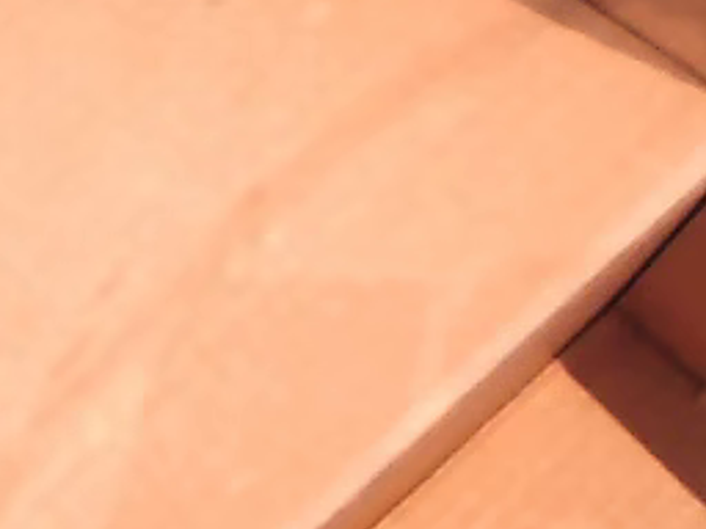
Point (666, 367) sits 7.6 inches from the camera.
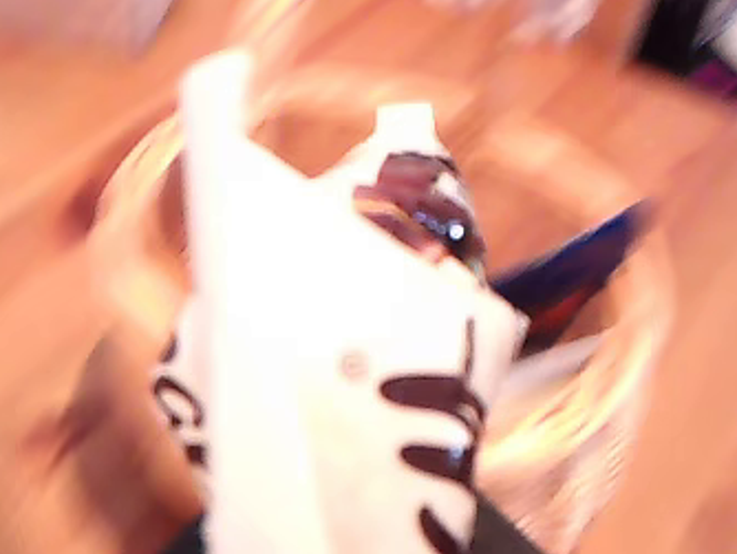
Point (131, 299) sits 13.7 inches from the camera.
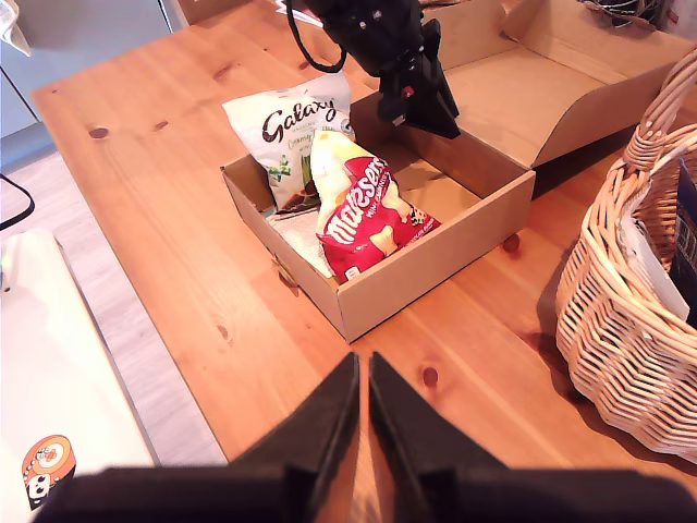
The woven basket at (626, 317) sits 10.6 inches from the camera.
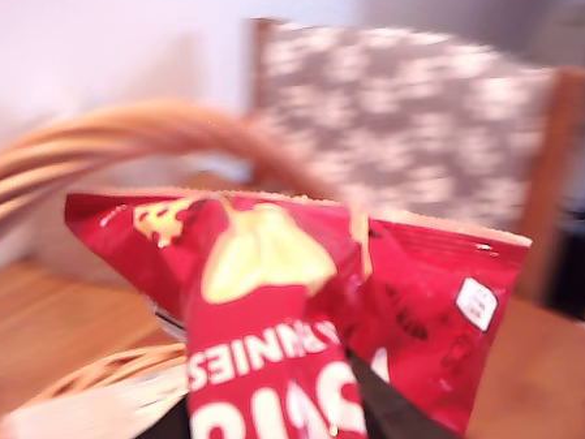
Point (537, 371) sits 16.1 inches from the camera.
